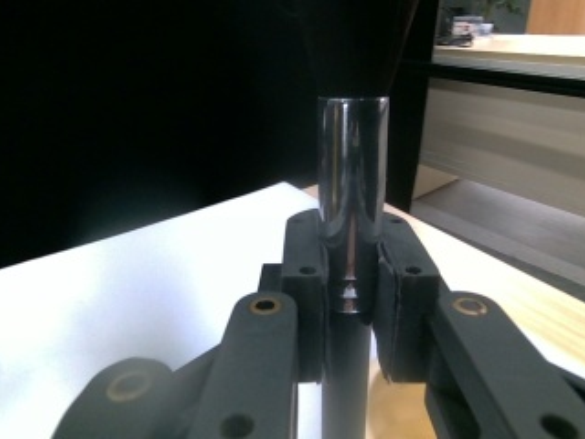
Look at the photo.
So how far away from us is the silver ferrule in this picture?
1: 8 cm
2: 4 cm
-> 1
